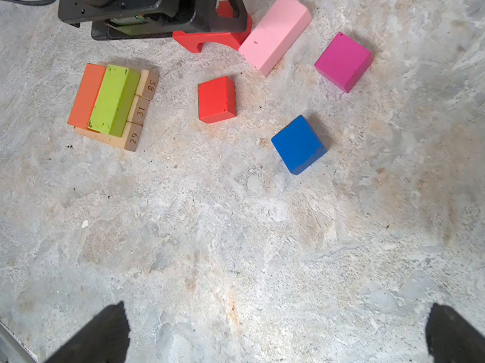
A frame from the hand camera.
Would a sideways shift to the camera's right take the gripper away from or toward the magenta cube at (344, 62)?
Toward
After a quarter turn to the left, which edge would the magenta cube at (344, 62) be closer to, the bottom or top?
Top
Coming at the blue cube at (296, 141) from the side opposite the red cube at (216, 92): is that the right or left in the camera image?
Right
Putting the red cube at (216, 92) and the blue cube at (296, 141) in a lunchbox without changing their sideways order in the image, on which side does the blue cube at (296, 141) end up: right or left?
Right
